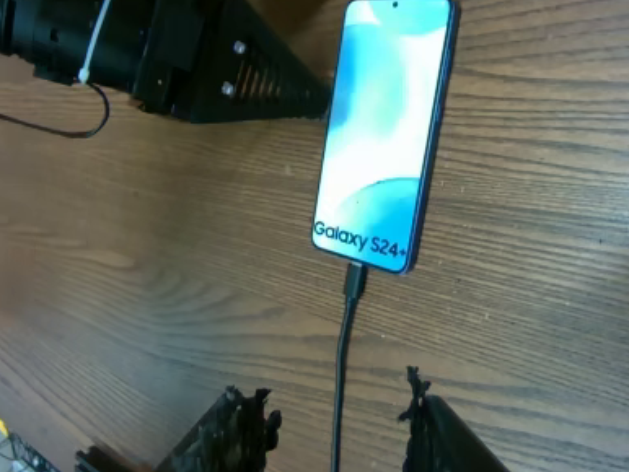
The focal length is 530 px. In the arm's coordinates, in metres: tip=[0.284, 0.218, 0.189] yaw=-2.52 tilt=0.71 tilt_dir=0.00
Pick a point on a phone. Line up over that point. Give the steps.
Phone: at (400, 26)
Going straight down, the gripper lands at: (579, 288)
Gap right in the image ≈ -0.097 m
Gap up in the image ≈ 0.142 m
Image right, in the arm's axes = (cos(yaw), sin(yaw)) = (cos(-2.52), sin(-2.52)) = (-0.813, -0.582)
Image up, in the arm's axes = (-sin(yaw), cos(yaw)) = (0.582, -0.813)
Move = gap right × image right + gap up × image up = -0.097 × (-0.813, -0.582) + 0.142 × (0.582, -0.813) = (0.162, -0.059) m
Target = tip + move = (0.284, 0.218) + (0.162, -0.059) = (0.446, 0.159) m
Length of the move = √(0.162² + (-0.059)²) = 0.172 m
Lined up before the move (within 0.02 m)? 0.172 ≥ 0.02, so no
